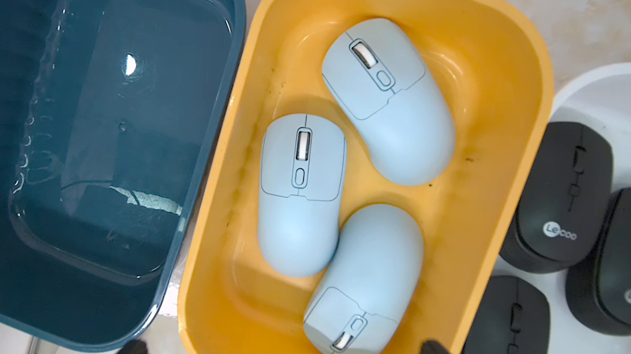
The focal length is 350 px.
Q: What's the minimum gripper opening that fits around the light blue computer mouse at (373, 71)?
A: 5.4 cm
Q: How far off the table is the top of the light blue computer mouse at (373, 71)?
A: 4.3 cm
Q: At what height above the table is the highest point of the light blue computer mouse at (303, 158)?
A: 4.1 cm
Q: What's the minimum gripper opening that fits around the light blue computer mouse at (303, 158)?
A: 5.2 cm
